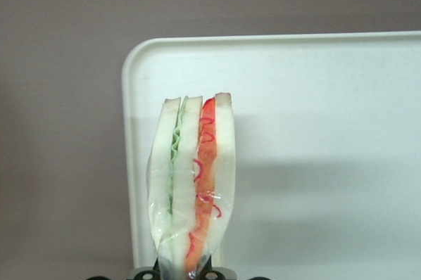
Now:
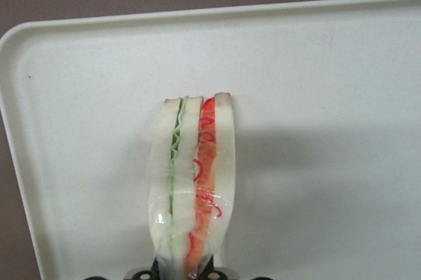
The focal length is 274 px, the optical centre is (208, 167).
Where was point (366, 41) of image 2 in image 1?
[411, 65]
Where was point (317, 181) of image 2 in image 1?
[364, 175]
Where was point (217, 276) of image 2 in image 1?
on the gripper
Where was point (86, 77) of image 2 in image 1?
[190, 80]
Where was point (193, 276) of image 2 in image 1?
moved
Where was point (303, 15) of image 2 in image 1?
[362, 44]
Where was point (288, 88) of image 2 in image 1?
[347, 99]
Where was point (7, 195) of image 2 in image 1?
[113, 169]
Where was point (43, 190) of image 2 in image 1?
[142, 167]
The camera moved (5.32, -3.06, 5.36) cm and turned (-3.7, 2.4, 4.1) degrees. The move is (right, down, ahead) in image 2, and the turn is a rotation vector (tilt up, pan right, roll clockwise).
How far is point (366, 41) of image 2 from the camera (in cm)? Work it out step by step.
Match in image 1: (411, 65)
Lens distortion: small
With the camera's turn undone = (411, 65) rotated by (3.7, -2.4, -4.1) degrees = (391, 34)
Parallax in x = 391 − 366 = 25 px
Pixels from centre = 391 − 208 = 183 px
Depth = (focal length × move right − pixels from centre × move ahead) ÷ parallax = (274 × 5.32 − 183 × 5.36) ÷ 25 = (1457.68 − 980.88) ÷ 25 = 476.8 ÷ 25 = 19.1 cm
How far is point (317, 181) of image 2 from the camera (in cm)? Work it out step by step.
Match in image 1: (364, 175)
Lens distortion: small
With the camera's turn undone = (364, 175) rotated by (3.7, -2.4, -4.1) degrees = (349, 147)
Parallax in y = 147 − 181 = -34 px
Pixels from centre = 147 − 167 = -20 px
Depth = (focal length × move down − pixels from centre × move ahead) ÷ parallax = (274 × (-3.06) − (-20) × 5.36) ÷ (-34) = (-838.44 − (-107.2)) ÷ (-34) = -731.24 ÷ (-34) = 21.5 cm
